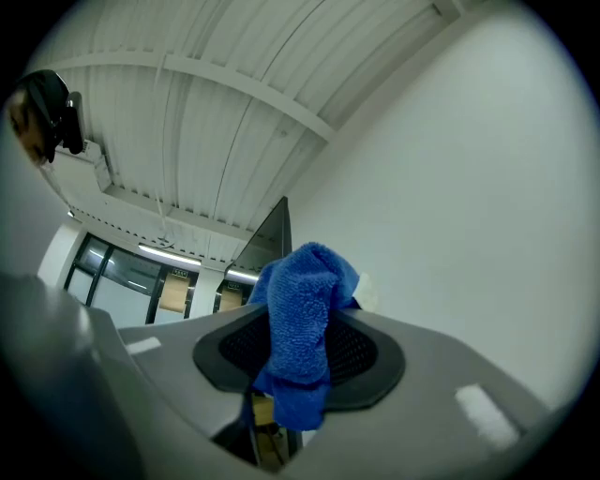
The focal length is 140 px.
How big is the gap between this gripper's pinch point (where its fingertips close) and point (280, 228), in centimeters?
11.2

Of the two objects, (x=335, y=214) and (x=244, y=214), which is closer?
(x=335, y=214)

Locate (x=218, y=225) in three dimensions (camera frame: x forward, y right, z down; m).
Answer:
(1.936, -1.213, -0.152)

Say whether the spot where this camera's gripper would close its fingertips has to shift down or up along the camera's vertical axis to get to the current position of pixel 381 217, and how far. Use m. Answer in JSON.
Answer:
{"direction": "up", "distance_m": 0.123}

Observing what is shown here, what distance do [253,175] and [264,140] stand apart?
41.5 cm

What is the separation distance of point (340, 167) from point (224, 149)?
43.95 inches

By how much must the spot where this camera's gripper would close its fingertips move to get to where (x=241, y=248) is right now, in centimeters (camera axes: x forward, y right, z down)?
(254.8, -115.4, 20.6)

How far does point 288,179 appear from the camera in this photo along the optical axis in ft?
4.912

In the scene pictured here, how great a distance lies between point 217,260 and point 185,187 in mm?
2065

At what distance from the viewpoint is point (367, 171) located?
0.633 metres

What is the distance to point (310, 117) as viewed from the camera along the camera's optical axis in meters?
0.853

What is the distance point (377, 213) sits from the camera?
53.5 cm

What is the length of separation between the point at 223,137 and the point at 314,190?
98.8 centimetres

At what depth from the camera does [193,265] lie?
109.65 inches

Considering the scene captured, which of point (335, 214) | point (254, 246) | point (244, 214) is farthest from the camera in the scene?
point (244, 214)

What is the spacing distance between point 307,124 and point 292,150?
0.370 meters

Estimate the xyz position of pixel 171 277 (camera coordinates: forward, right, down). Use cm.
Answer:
(255.5, -301.6, 98.6)

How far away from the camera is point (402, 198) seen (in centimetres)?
45.0

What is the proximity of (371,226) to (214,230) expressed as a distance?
202.3 cm

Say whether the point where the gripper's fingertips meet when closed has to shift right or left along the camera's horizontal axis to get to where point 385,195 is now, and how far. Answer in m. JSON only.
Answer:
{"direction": "right", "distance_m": 0.353}

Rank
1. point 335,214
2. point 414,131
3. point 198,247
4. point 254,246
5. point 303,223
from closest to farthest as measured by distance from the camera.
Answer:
1. point 254,246
2. point 414,131
3. point 335,214
4. point 303,223
5. point 198,247

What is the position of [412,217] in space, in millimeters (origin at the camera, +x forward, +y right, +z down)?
(402, 377, -63)

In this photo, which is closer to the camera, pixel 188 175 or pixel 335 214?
pixel 335 214

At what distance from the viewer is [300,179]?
52.28 inches

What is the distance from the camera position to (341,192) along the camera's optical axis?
2.490 feet

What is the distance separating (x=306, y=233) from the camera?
0.962 m
